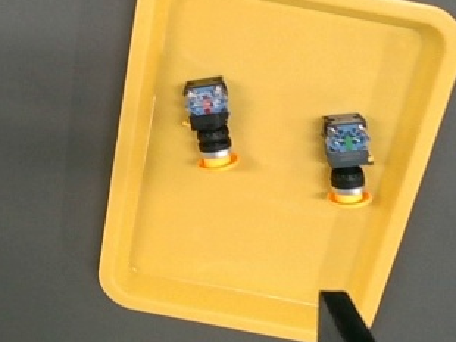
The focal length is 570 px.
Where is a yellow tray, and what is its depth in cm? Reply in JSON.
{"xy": [237, 248], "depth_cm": 55.5}
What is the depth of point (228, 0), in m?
0.48
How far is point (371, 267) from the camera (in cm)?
52.4
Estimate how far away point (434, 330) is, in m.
0.57
